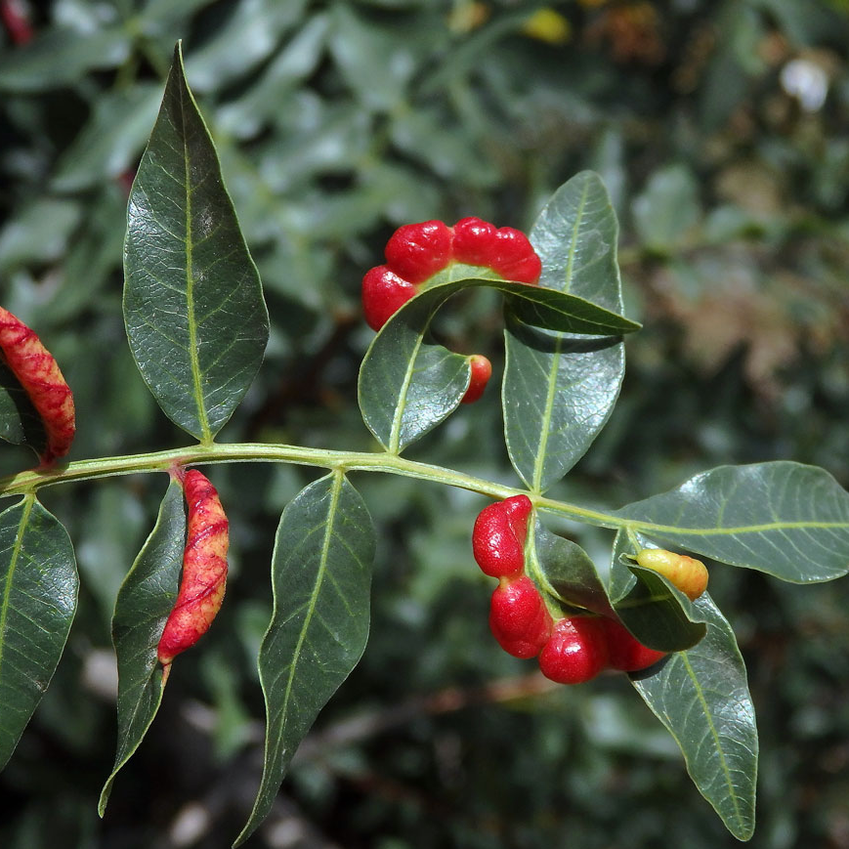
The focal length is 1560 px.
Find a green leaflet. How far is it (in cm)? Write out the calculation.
Position in the image: (191, 272)
Endpoints: (176, 47), (204, 438)
Span in pixels = √((204 − 176)² + (438 − 47)²) = 392 px
True span ≈ 4.4 cm
Depth = focal length × true span ÷ span in pixels = 1560 × 4.4 ÷ 392 = 17.5 cm
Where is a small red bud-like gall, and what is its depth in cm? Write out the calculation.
Position in the image: (198, 569)
Endpoints: (166, 664), (210, 485)
Span in pixels = √((210 − 166)² + (664 − 485)²) = 184 px
True span ≈ 2.0 cm
Depth = focal length × true span ÷ span in pixels = 1560 × 2.0 ÷ 184 = 17.0 cm
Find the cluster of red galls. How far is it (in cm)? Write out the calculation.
Position in the image: (533, 615)
Endpoints: (475, 523), (600, 670)
Span in pixels = √((600 − 475)² + (670 − 523)²) = 193 px
True span ≈ 2.2 cm
Depth = focal length × true span ÷ span in pixels = 1560 × 2.2 ÷ 193 = 17.8 cm
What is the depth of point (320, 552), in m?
0.178
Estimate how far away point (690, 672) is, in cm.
17.5
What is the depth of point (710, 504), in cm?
18.6
